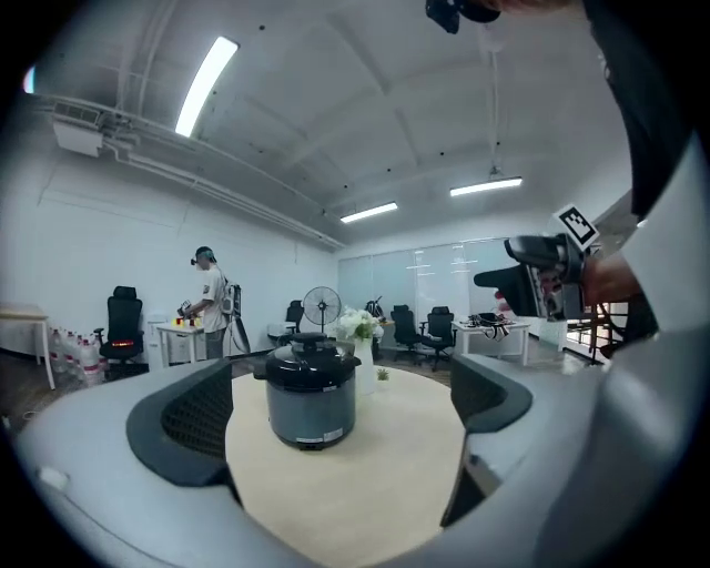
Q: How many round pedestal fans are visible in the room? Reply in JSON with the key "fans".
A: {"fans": 1}
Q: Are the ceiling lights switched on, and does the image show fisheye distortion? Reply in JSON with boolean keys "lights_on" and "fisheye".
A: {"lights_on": true, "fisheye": true}
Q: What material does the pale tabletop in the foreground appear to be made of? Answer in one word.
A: Wood
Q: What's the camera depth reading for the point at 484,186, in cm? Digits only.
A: 213
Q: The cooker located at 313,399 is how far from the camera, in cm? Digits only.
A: 32
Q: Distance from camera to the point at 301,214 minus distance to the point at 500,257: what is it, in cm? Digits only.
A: 124
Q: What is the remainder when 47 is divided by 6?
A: The remainder is 5, because 6 times 7 is 42.
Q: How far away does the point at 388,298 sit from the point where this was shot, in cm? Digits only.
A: 416
